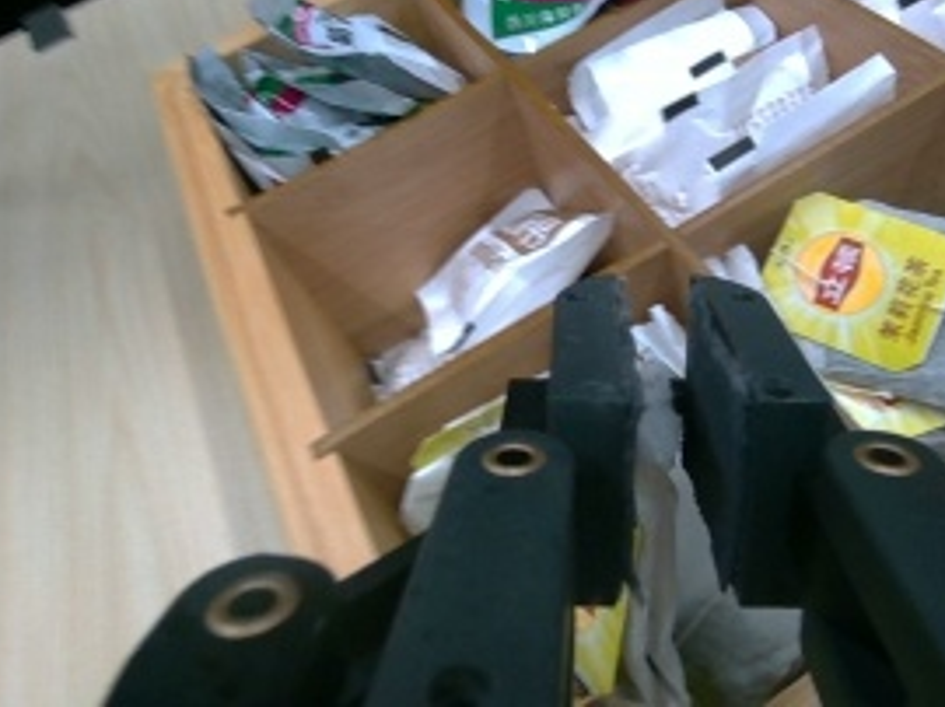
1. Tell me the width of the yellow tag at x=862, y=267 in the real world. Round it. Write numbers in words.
Three centimetres.
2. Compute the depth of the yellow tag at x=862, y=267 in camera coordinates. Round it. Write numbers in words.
Fourteen centimetres.
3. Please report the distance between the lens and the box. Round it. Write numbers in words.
Eighteen centimetres.
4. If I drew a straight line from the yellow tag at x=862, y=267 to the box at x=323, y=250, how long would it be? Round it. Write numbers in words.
Twelve centimetres.
